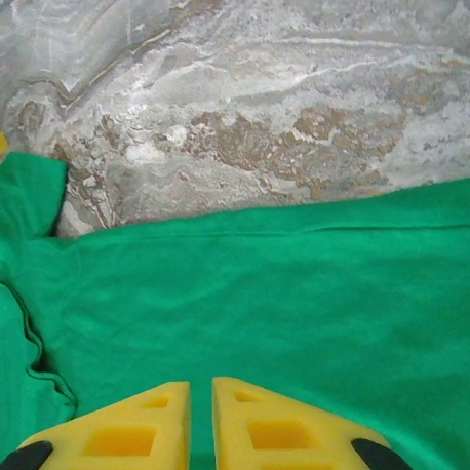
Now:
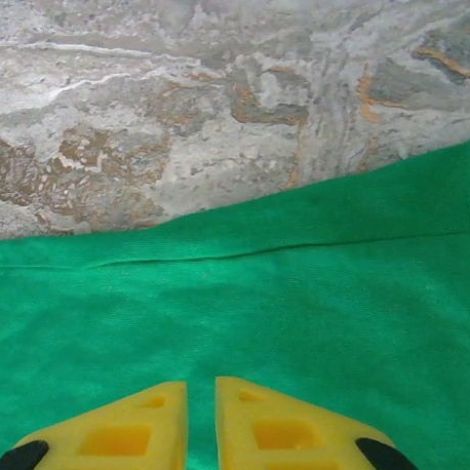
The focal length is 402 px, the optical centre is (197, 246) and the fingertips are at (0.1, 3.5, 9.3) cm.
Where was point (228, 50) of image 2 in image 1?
out of view
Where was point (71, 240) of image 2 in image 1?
[287, 210]
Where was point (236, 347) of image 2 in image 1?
[438, 316]
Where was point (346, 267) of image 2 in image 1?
out of view
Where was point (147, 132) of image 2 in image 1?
[384, 112]
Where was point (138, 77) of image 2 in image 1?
[384, 65]
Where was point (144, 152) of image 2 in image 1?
[378, 129]
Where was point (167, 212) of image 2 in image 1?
[392, 182]
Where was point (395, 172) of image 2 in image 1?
out of view
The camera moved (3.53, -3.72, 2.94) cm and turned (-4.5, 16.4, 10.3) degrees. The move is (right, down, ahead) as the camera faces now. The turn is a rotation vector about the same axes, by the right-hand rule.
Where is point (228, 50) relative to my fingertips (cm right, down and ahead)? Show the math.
In image 1: out of view, so can't triangulate
Estimated depth ≈ 13.1 cm
Right of the camera = (x - centre x) × depth / focal length = (228 - 197) × 13.1 / 402 = 1.0 cm
Down from the camera = (y - centre y) × depth / focal length = (50 - 246) × 13.1 / 402 = -6.4 cm
Offset = (right, down, depth) - fingertips = (1.0, -6.4, 13.1) - (0.1, 3.5, 9.3) = (0.9, -9.9, 3.8) cm
Between the fingers? no
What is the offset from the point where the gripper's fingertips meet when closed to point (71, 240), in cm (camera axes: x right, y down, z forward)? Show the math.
In image 1: (287, 210)
Lens distortion: small
Without the rotation = (287, 210) rotated by (4.5, -16.4, -10.3) degrees = (161, 174)
Disparity in x = 161 - 71 = 90 px
Pixels from centre = 161 - 197 = -36 px
Depth = (focal length × move right - pixels from centre × move ahead) / disparity = (402 × 3.53 - (-36) × 2.94) / 90 = (1419.06 - (-105.84)) / 90 = 1524.9 / 90 = 16.9 cm
Right of the camera = (x - centre x) × depth / focal length = (71 - 197) × 16.9 / 402 = -5.3 cm
Down from the camera = (y - centre y) × depth / focal length = (240 - 246) × 16.9 / 402 = -0.3 cm
Offset = (right, down, depth) - fingertips = (-5.3, -0.3, 16.9) - (0.1, 3.5, 9.3) = (-5.4, -3.8, 7.6) cm
Between the fingers? no
